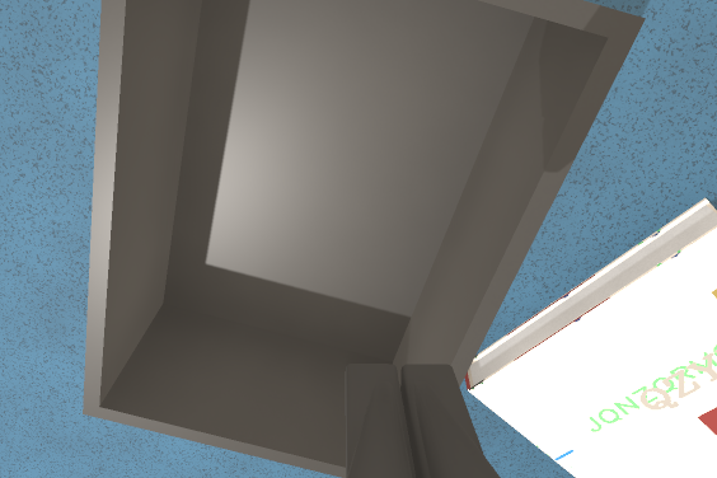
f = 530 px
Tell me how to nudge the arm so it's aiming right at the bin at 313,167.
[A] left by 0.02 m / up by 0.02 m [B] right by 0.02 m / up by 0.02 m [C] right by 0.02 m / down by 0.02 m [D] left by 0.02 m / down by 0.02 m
A
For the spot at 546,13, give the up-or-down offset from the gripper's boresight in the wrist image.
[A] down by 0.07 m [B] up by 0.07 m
B
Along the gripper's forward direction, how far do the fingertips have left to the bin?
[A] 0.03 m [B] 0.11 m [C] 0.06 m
B
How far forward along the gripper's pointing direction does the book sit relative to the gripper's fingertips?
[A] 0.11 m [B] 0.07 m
A
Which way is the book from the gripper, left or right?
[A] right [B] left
A
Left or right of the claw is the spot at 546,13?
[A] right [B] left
A
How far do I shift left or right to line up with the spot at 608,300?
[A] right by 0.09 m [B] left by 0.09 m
A
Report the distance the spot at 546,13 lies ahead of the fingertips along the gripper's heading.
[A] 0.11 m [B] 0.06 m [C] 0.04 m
C
